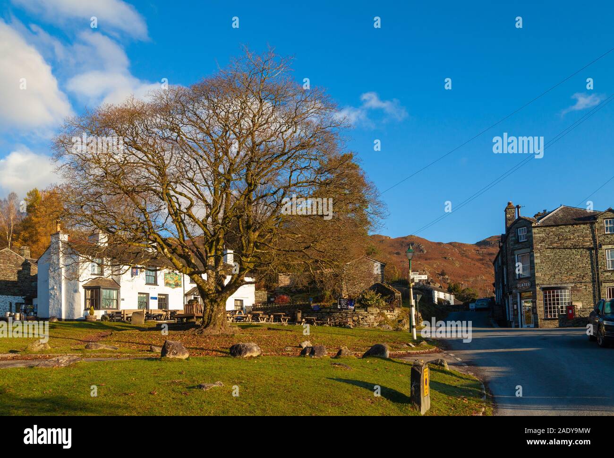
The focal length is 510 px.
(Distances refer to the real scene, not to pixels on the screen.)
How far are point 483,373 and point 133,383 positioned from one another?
12.6 m

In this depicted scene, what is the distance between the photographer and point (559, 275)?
4516 centimetres

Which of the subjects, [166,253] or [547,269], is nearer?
[166,253]

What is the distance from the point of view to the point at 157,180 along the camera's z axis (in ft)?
76.9

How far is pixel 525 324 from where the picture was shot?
46.4 metres

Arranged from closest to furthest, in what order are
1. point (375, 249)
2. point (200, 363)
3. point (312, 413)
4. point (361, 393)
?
point (312, 413) < point (361, 393) < point (200, 363) < point (375, 249)

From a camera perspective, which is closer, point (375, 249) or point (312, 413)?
point (312, 413)

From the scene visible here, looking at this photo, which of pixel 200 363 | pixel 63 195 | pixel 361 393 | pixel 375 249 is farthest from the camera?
pixel 375 249

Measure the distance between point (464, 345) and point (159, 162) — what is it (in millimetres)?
18586

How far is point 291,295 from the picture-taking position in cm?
5531

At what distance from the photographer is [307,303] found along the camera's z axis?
44125 mm

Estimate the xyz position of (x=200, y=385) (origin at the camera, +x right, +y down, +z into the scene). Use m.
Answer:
(-2.24, 3.27, 10.62)

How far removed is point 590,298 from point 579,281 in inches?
63.4

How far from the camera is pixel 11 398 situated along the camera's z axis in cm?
914

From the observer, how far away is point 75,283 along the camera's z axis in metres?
43.0

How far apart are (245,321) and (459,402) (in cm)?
3075

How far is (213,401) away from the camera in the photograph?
975 cm

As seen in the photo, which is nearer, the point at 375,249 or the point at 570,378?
the point at 570,378

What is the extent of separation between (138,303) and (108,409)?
40886mm

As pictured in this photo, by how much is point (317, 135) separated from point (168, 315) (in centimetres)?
2262

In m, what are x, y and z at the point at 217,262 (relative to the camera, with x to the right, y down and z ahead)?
(-4.50, 1.68, 25.42)

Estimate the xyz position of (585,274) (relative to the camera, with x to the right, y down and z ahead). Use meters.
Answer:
(24.32, 3.95, 44.28)

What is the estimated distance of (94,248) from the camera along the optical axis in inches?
909
